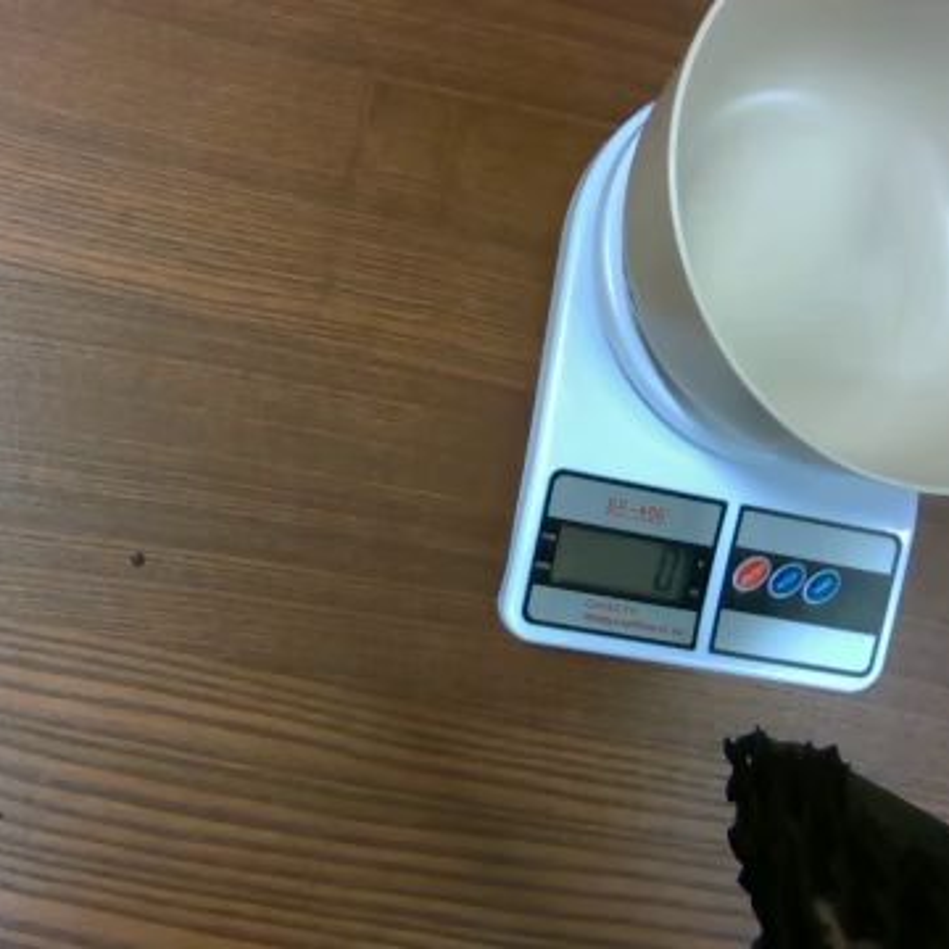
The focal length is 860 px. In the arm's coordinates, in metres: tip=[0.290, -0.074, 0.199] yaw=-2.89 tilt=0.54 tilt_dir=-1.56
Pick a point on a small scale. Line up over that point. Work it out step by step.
Small scale: at (710, 554)
Spot straight below the gripper: (271, 611)
Offset right in the image ~ 0.156 m
Offset up in the image ~ 0.021 m
Image right, in the arm's axes = (cos(yaw), sin(yaw)) = (cos(-2.89), sin(-2.89)) = (-0.969, -0.249)
Image up, in the arm's axes = (-sin(yaw), cos(yaw)) = (0.249, -0.969)
Move = offset right * image right + offset up * image up = 0.156 * (-0.969, -0.249) + 0.021 * (0.249, -0.969) = (-0.146, -0.059) m
New position = tip + move = (0.290, -0.074) + (-0.146, -0.059) = (0.144, -0.133) m
Distance to move = sqrt((-0.146)**2 + (-0.059)**2) = 0.157 m
Lined up before moving (within 0.02 m)? 0.157 >= 0.02, so no
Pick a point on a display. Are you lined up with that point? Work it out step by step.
Display: at (623, 565)
Spot straight below the gripper: (271, 611)
Offset right in the image ~ 0.123 m
Offset up in the image ~ 0.017 m
Image right, in the arm's axes = (cos(yaw), sin(yaw)) = (cos(-2.89), sin(-2.89)) = (-0.969, -0.249)
Image up, in the arm's axes = (-sin(yaw), cos(yaw)) = (0.249, -0.969)
Move = offset right * image right + offset up * image up = 0.123 * (-0.969, -0.249) + 0.017 * (0.249, -0.969) = (-0.115, -0.047) m
New position = tip + move = (0.290, -0.074) + (-0.115, -0.047) = (0.175, -0.121) m
Distance to move = sqrt((-0.115)**2 + (-0.047)**2) = 0.124 m
Lined up (within 0.02 m)? 0.124 >= 0.02, so no
